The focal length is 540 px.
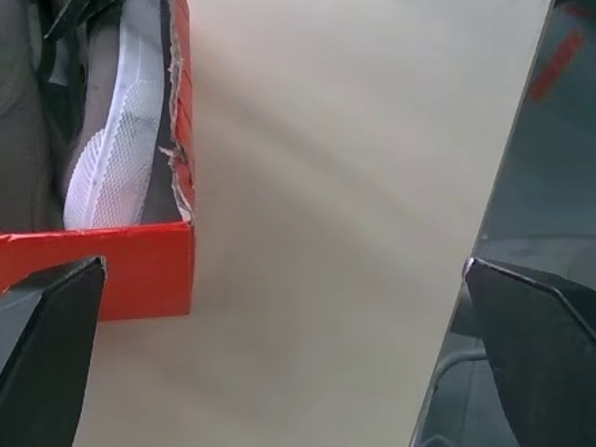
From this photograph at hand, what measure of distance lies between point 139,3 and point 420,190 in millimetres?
153

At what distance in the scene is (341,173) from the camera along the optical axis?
26.7cm

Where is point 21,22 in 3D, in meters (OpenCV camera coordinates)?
(-0.108, -0.079, 0.202)

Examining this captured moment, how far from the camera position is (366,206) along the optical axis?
261mm

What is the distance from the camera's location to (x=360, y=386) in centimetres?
21.8

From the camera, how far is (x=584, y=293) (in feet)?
0.257

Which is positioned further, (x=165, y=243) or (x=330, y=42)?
(x=330, y=42)

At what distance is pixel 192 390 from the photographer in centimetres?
20.5

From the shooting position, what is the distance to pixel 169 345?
0.694 ft

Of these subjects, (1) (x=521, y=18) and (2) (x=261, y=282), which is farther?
(1) (x=521, y=18)

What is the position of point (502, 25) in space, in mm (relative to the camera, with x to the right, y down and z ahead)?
(120, -118, 338)

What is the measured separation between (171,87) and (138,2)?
4.2cm

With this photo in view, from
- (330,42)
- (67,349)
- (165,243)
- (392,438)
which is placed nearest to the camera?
(67,349)

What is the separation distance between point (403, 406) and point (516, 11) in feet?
0.838

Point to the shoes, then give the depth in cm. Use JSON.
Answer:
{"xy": [11, 111], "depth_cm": 18.4}

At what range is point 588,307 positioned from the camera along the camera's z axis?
0.247 feet

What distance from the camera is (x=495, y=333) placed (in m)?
0.090

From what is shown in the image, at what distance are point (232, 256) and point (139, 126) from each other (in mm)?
82
